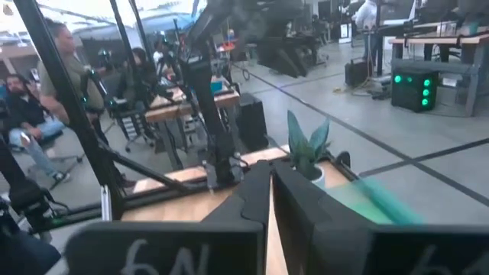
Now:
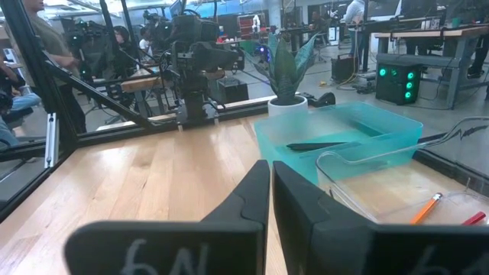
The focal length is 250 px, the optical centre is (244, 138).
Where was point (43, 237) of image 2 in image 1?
out of view
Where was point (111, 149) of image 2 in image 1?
[154, 213]
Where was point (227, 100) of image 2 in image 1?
[243, 118]
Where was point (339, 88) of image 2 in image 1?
[354, 94]
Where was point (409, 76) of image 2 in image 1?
[426, 83]
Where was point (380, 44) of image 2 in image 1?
[394, 49]
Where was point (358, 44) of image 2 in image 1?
[371, 47]
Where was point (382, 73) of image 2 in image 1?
[397, 80]
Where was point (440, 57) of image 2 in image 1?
[458, 64]
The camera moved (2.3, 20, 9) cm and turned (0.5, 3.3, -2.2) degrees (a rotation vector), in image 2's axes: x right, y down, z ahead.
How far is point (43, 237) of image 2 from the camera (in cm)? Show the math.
In image 1: out of view, so can't triangulate
Depth by eye ≈ 35.2 cm
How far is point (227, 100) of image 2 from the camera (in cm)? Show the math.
In image 1: (243, 118)
Lens distortion: small
With the camera's turn undone = (243, 118) rotated by (-0.5, -3.3, 2.2) degrees = (229, 120)
Shift in y = 120 - 100 = 20 px
Pixels from centre = 120 - 138 = -18 px
Depth = (focal length * move down - pixels from centre * move ahead) / shift = (250 * 20 - (-18) * 9) / 20 = (5000 - (-162)) / 20 = 5162 / 20 = 258.1 cm
